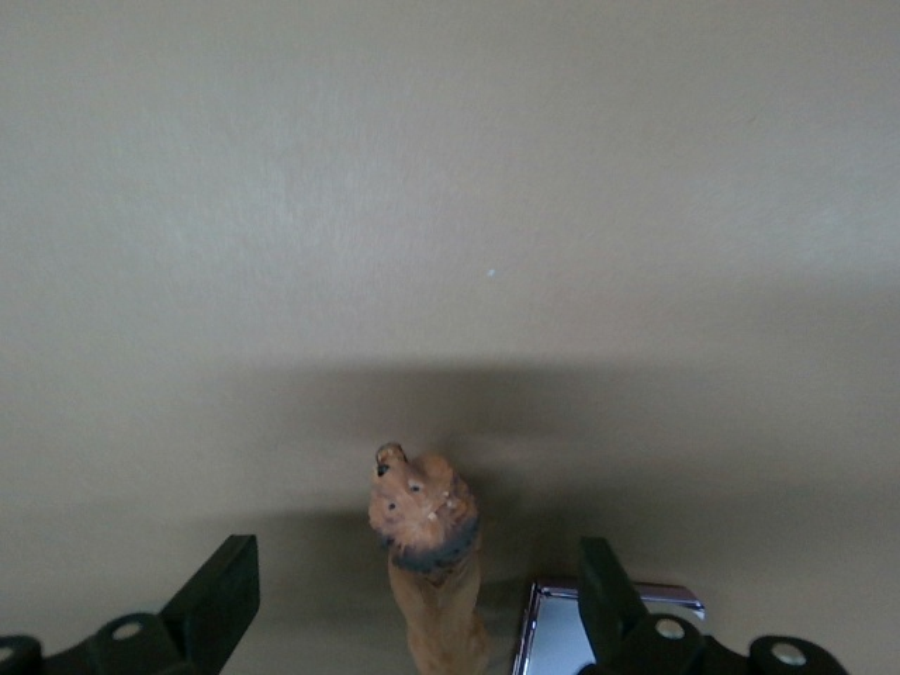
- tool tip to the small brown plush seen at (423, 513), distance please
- It's 0.7 in.
